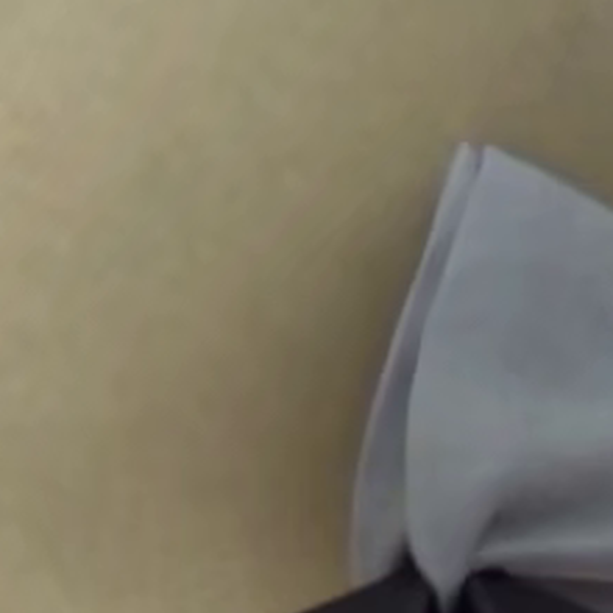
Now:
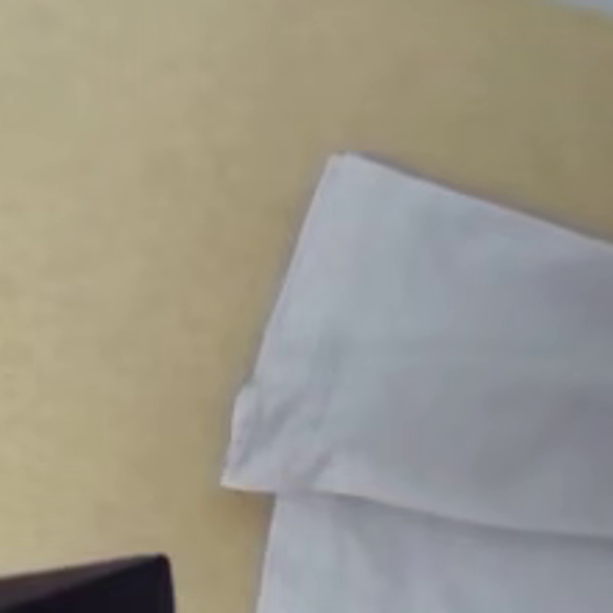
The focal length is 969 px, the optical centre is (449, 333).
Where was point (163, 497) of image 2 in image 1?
out of view
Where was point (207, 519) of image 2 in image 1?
out of view
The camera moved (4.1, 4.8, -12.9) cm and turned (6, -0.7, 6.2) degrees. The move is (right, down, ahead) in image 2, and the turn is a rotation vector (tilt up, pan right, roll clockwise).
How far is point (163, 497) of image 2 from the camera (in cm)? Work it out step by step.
Match in image 1: out of view, so can't triangulate
Depth by eye ≈ 24.7 cm
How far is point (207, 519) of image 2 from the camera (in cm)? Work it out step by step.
Match in image 1: out of view, so can't triangulate
Depth by eye ≈ 24.9 cm
